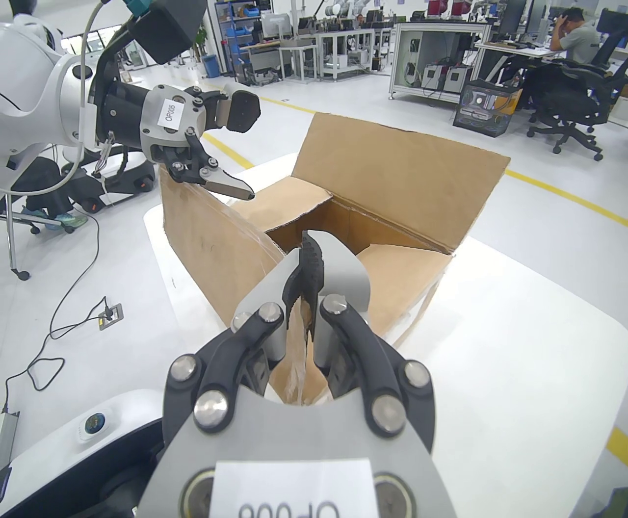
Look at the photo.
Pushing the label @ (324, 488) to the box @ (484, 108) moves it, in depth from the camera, farther
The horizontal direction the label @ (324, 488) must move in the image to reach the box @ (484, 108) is right.
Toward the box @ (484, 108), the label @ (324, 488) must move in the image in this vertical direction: up.
